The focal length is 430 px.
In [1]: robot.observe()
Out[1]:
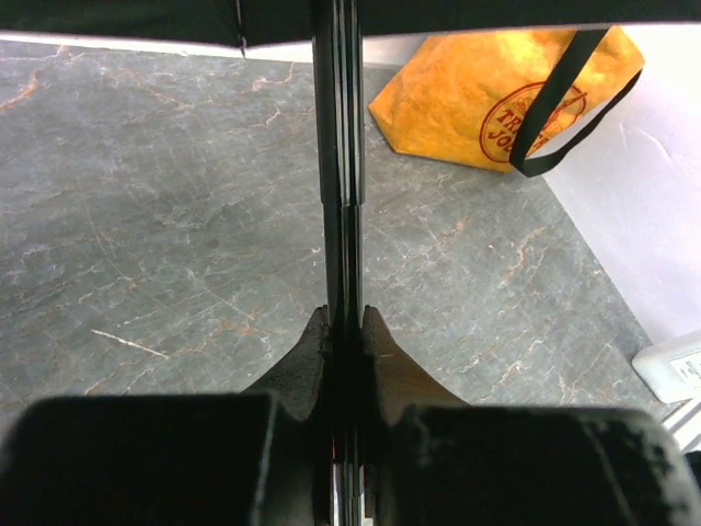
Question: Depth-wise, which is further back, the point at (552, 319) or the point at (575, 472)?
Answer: the point at (552, 319)

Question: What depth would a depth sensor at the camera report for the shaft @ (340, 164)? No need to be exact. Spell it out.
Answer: ninety-seven millimetres

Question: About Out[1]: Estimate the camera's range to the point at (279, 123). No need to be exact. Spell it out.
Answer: five hundred ninety-three millimetres

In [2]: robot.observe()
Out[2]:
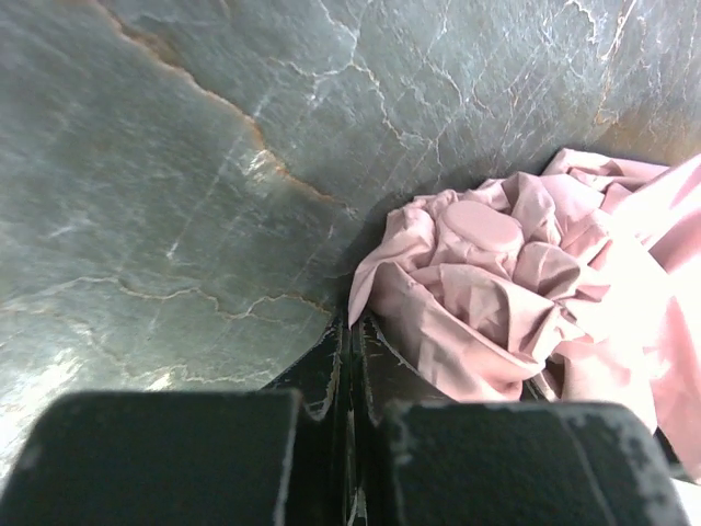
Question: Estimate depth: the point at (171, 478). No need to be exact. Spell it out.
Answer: thirty-one millimetres

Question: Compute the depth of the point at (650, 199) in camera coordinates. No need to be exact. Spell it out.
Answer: one hundred sixty-six millimetres

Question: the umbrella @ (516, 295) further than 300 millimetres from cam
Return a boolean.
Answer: false

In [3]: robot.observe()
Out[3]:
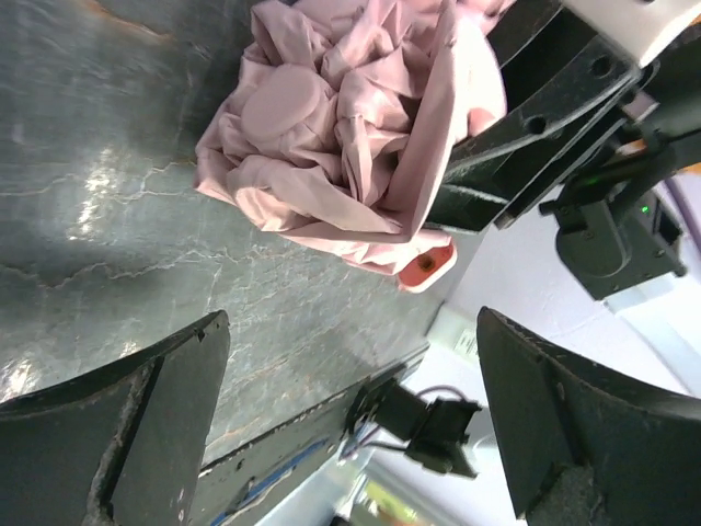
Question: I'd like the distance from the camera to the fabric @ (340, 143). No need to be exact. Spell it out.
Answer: one hundred nineteen millimetres

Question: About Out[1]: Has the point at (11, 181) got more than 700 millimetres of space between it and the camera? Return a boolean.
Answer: false

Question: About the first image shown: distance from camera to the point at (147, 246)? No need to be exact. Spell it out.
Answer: four hundred thirty-five millimetres

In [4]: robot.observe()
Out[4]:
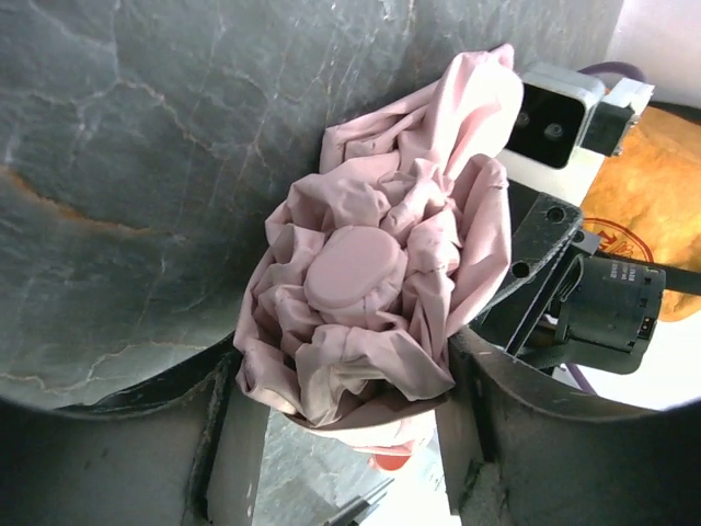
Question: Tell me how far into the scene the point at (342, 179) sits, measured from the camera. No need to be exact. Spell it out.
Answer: one hundred twenty-four millimetres

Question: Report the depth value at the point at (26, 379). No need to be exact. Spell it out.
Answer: ninety-three millimetres

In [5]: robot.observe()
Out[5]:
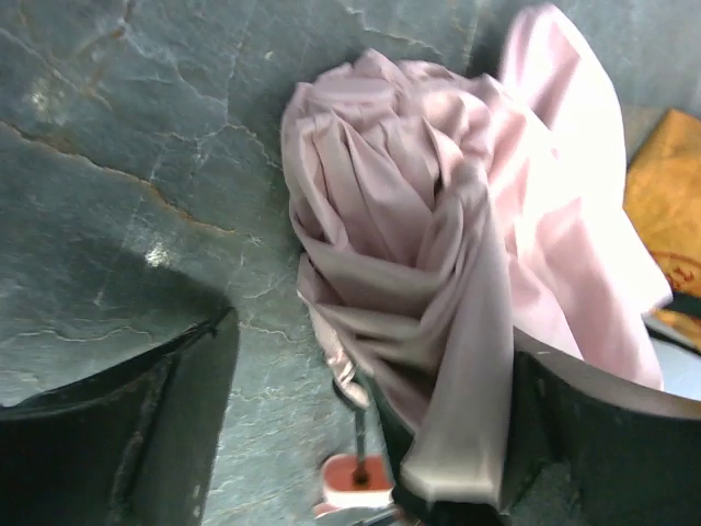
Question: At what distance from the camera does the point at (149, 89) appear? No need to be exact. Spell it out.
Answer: ninety-six millimetres

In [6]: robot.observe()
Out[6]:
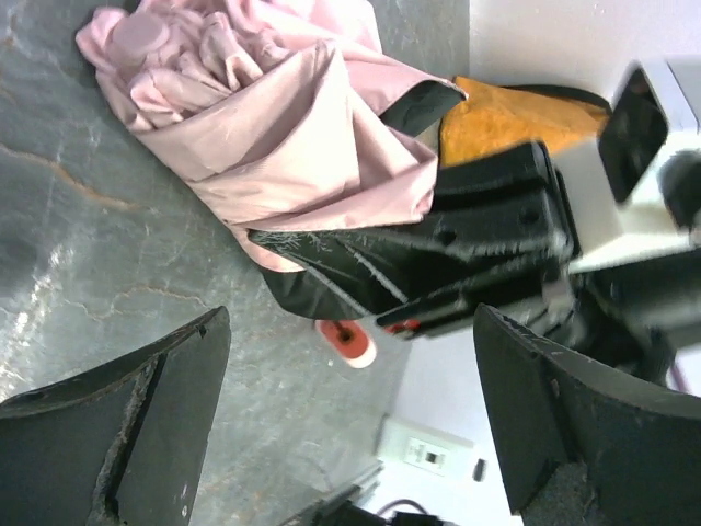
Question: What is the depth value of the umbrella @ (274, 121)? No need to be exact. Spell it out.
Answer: one hundred thirty-six millimetres

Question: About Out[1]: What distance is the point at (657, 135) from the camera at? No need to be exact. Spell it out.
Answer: six hundred seventy-five millimetres

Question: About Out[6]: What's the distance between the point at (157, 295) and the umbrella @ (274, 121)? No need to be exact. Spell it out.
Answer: ninety-five millimetres

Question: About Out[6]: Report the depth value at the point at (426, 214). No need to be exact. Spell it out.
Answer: one hundred eighty-four millimetres

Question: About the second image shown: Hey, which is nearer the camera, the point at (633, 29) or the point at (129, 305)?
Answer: the point at (129, 305)

